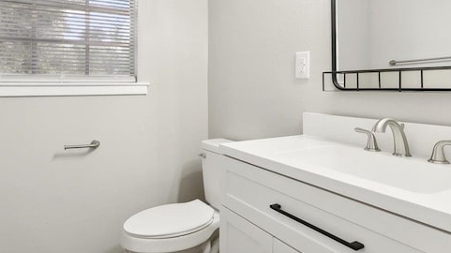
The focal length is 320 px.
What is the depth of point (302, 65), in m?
1.54
